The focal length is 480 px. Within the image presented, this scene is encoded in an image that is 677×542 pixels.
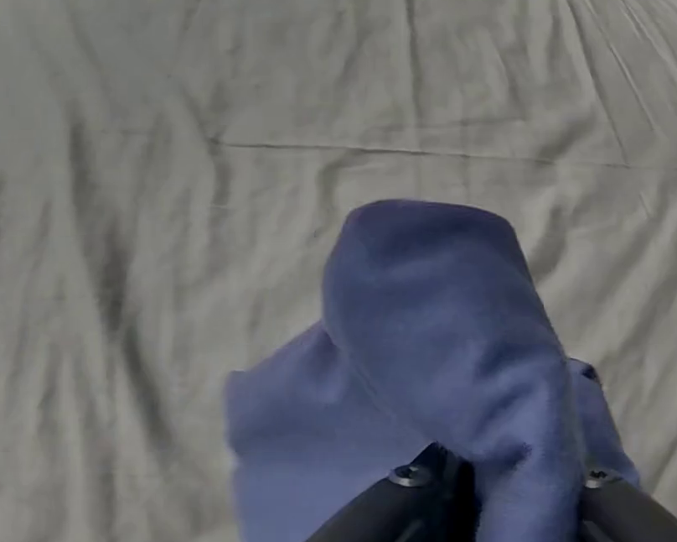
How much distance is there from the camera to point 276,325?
0.294 meters

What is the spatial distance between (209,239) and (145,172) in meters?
0.078

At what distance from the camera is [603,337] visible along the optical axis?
0.298m

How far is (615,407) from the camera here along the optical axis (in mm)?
274

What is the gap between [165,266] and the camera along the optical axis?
0.308 metres

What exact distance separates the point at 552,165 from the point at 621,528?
0.355 meters

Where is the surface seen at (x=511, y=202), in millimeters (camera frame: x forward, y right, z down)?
(345, 131, -53)

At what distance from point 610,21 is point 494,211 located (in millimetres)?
382

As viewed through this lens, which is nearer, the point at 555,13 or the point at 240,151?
the point at 240,151

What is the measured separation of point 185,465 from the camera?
0.253 meters

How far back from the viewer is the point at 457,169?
355 mm

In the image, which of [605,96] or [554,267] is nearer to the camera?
[554,267]

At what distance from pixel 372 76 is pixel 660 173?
29.0cm

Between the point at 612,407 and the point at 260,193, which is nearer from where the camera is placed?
the point at 612,407

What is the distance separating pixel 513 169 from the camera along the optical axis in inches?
14.20

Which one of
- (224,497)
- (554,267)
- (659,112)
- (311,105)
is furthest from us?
(659,112)

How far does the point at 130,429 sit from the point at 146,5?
390 mm

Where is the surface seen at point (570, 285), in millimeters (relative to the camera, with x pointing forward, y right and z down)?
(316, 165, 12)

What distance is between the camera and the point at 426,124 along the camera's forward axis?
37.4cm

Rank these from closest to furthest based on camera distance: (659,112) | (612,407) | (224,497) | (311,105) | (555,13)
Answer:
(224,497)
(612,407)
(311,105)
(659,112)
(555,13)

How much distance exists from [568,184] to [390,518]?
1.153ft

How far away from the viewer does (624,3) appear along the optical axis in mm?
515

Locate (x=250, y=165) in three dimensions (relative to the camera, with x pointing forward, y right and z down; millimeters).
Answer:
(345, -67, -74)
